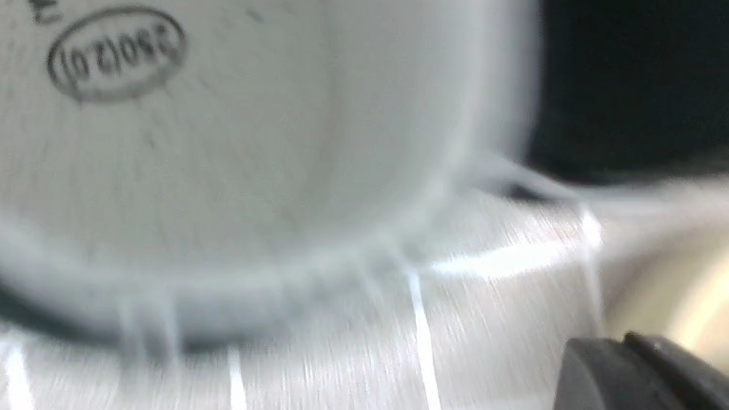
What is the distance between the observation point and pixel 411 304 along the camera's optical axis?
0.23 metres

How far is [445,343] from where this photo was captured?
0.23m

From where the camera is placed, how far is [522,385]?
237mm

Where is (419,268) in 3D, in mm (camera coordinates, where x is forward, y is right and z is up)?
(229, 14, -17)

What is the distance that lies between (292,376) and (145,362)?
0.04m

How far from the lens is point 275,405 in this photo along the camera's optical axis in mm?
217

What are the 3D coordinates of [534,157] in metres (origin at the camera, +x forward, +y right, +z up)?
(0.238, 0.046, 0.013)

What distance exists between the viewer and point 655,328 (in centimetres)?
22.2

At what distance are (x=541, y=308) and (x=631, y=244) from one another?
32 millimetres

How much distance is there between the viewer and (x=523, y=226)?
0.24m

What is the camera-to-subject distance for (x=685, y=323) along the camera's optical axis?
0.725ft

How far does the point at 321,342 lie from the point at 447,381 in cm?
3.6

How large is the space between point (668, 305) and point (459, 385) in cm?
5.6

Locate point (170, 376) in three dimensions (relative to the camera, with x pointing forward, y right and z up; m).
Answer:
(0.209, -0.048, -0.042)

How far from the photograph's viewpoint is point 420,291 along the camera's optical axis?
0.23 m

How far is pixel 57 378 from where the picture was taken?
20.1 centimetres

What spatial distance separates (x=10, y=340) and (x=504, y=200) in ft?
0.43

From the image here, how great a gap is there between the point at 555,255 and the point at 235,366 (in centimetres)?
9.2
